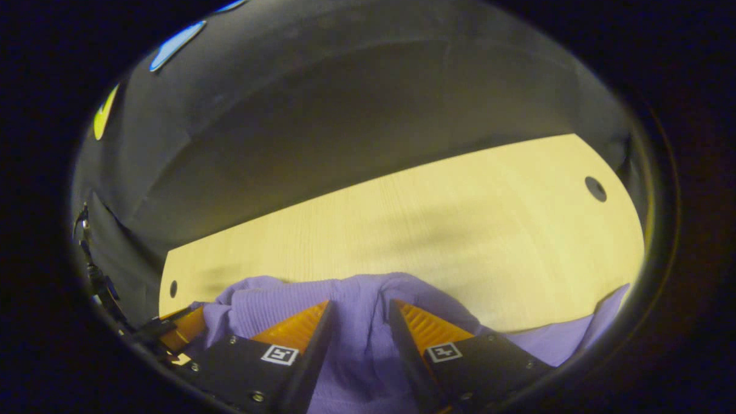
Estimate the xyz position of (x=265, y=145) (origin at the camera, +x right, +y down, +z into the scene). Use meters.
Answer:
(-0.134, -0.092, 0.219)

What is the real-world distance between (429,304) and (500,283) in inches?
3.00

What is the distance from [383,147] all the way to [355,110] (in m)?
0.070

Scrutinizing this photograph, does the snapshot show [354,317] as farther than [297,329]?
Yes

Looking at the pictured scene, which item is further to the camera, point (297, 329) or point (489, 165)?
point (489, 165)

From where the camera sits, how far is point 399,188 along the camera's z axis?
26.0cm

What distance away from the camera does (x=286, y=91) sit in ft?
0.545

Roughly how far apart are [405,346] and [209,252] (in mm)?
419

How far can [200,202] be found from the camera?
0.912 feet

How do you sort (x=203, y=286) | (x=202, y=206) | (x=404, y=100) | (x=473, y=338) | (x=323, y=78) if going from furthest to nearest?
(x=202, y=206), (x=203, y=286), (x=404, y=100), (x=323, y=78), (x=473, y=338)

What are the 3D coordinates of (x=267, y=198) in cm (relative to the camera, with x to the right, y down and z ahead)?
(-16.7, -1.8, 29.3)

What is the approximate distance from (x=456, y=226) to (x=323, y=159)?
19.2 centimetres

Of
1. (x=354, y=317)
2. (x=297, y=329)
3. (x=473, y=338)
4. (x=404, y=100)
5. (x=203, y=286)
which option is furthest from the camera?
(x=203, y=286)

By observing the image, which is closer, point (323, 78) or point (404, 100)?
point (323, 78)

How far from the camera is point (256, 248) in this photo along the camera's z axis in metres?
0.263

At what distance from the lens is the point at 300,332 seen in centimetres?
8.8

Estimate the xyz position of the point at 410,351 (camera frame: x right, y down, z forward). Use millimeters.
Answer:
(23, 83, 71)

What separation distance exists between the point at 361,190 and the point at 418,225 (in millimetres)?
105

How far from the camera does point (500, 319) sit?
117mm

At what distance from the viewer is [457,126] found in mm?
231

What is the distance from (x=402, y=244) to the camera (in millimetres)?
204

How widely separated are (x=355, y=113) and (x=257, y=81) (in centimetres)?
12.6

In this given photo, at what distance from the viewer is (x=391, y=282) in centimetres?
15.9
